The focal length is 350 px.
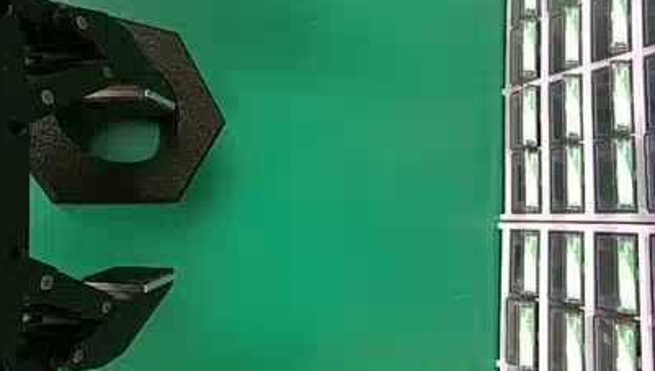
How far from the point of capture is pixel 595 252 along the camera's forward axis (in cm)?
34.3

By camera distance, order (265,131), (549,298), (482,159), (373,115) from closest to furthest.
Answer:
(265,131) → (373,115) → (549,298) → (482,159)

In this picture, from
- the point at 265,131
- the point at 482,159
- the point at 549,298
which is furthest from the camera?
the point at 482,159

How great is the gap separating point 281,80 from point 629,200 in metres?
0.340

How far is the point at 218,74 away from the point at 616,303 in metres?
0.405

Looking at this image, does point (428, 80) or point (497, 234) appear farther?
point (497, 234)

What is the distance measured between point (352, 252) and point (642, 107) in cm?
30.6

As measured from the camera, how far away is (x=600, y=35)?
37.1 cm

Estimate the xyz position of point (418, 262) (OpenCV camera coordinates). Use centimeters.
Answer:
(9.2, 7.7, 35.4)

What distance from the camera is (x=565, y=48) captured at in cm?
39.3

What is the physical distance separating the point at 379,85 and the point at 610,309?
0.302 meters

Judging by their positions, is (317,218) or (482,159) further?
(482,159)

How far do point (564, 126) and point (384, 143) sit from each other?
0.208 metres

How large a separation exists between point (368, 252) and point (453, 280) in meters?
0.120

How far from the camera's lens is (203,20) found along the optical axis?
269 millimetres

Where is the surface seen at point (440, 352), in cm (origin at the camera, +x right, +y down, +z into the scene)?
(11.7, 17.3, 36.2)

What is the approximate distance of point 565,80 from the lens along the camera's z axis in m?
0.383

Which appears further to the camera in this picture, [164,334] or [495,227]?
[495,227]

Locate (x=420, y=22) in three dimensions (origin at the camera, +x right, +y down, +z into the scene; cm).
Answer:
(9.9, -17.5, 37.9)

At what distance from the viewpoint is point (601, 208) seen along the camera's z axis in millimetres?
347

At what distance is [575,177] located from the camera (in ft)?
1.209

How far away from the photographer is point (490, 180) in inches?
16.72

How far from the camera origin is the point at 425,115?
1.227ft
